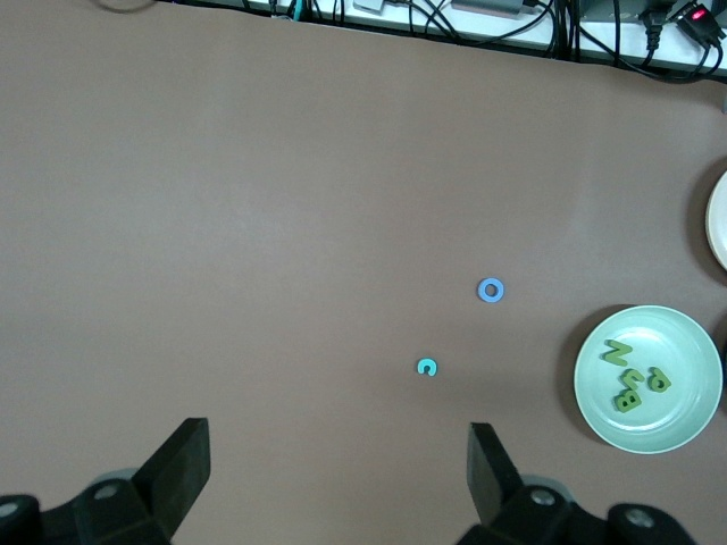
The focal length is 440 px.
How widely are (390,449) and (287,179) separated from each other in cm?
39.1

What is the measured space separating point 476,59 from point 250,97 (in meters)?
0.311

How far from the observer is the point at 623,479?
604 millimetres

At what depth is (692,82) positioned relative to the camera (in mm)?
602

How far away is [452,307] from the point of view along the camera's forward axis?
1.964ft

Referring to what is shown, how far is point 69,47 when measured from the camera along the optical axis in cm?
58.7

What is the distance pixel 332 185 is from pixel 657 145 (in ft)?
1.478

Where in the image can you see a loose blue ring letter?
[491, 291]

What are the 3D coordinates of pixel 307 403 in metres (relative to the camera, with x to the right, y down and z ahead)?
(-0.081, 0.171, 0.597)

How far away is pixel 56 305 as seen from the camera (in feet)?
1.936

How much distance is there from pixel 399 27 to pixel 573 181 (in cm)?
32.3

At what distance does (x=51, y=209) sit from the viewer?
1.932 ft

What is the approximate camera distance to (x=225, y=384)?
59.5cm

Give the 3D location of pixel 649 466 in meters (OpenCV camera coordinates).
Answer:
(0.391, 0.262, 0.605)

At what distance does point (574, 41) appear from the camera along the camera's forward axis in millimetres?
600
